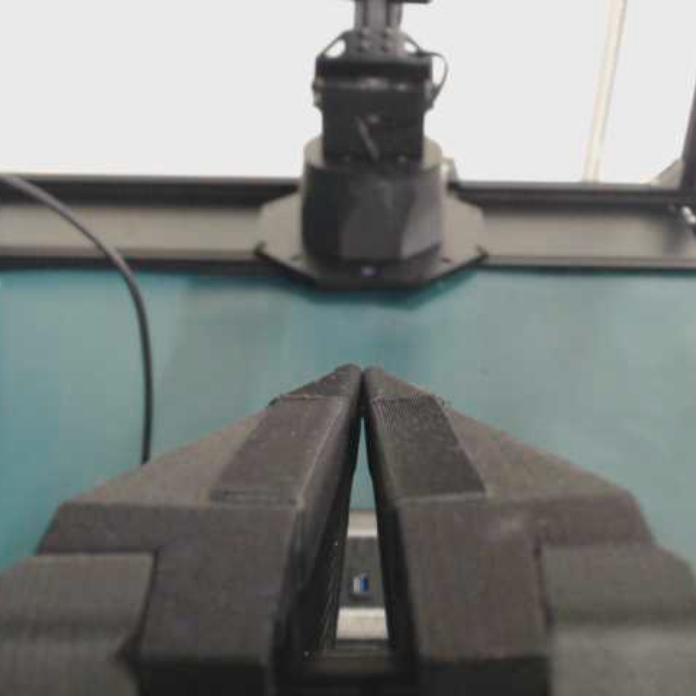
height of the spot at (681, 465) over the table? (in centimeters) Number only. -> 0.0
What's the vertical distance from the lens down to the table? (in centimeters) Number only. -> 37.1
